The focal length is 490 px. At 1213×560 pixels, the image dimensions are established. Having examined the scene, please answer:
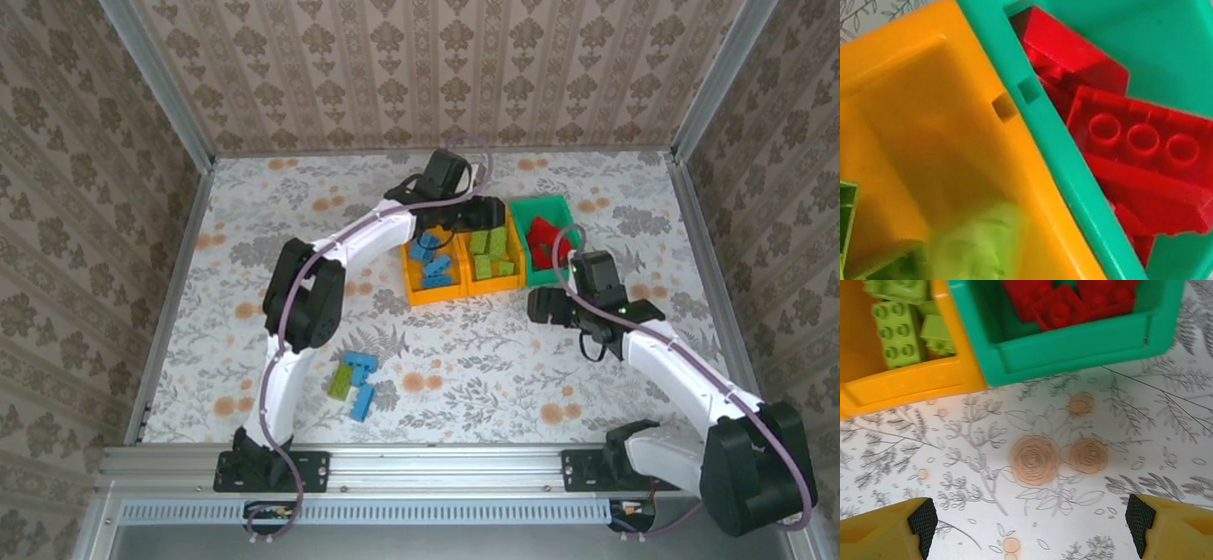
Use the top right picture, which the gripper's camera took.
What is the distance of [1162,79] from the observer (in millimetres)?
236

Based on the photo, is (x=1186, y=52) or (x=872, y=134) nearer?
(x=872, y=134)

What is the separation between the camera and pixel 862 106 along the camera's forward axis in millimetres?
183

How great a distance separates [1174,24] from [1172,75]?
24 millimetres

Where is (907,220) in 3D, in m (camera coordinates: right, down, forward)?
(-0.048, 0.032, 0.196)

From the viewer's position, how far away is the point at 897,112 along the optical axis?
0.168m

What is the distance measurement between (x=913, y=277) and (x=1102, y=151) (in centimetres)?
8.9

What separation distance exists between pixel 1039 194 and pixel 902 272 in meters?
0.067

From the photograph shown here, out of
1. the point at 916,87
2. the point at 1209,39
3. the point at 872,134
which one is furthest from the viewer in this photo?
the point at 1209,39

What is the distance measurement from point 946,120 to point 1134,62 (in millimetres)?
123

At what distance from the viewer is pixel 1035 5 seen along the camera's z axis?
0.698 feet

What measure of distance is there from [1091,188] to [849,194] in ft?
0.257

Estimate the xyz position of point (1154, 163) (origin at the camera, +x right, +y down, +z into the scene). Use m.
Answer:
(0.052, 0.009, 0.202)

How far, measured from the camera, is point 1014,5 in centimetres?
15.3

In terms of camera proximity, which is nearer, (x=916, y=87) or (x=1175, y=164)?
(x=916, y=87)

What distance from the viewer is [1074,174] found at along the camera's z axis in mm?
151

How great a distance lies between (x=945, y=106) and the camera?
14.7 cm

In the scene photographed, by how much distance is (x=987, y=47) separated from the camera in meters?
0.139

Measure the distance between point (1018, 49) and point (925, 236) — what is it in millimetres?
94

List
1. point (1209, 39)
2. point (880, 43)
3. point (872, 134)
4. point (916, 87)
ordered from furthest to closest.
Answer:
1. point (1209, 39)
2. point (872, 134)
3. point (916, 87)
4. point (880, 43)

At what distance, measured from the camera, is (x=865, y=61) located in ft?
0.383

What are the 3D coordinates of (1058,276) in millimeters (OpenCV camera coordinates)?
(10, 42, 153)

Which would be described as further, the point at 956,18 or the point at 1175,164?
the point at 1175,164
